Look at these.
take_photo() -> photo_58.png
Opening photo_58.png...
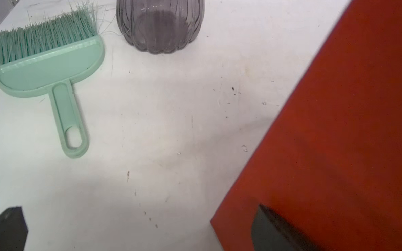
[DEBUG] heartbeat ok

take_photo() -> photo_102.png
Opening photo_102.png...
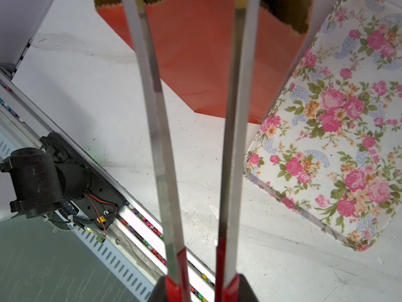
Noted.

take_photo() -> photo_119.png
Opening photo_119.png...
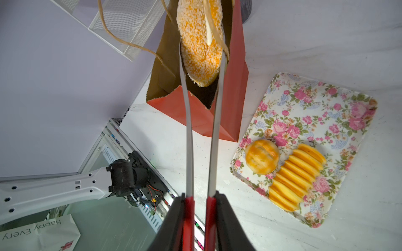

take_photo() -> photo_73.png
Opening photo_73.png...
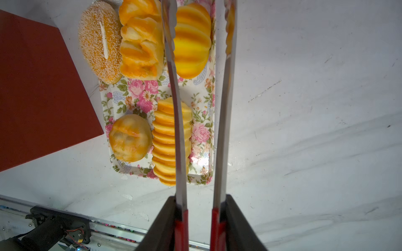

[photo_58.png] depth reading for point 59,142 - 178 millimetres
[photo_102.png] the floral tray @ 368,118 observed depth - 330 millimetres
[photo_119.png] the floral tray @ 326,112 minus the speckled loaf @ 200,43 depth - 199 millimetres
